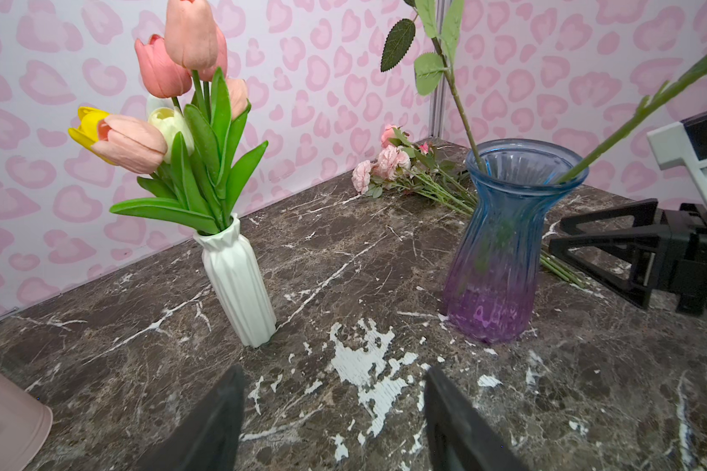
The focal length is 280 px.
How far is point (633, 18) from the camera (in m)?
0.514
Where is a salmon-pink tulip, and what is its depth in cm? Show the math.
Location: (191, 36)
Edge pixels: (165, 31), (216, 26)
Span in the image = √((216 - 165)² + (31 - 26)²) = 51 px
Real span ≈ 3.2 cm
Distance from the camera = focal length × real span / span in the image = 280 × 3.2 / 51 = 17.6 cm
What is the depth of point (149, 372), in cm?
39.3
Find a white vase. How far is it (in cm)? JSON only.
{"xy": [230, 262], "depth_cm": 32.0}
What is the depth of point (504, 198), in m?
0.270
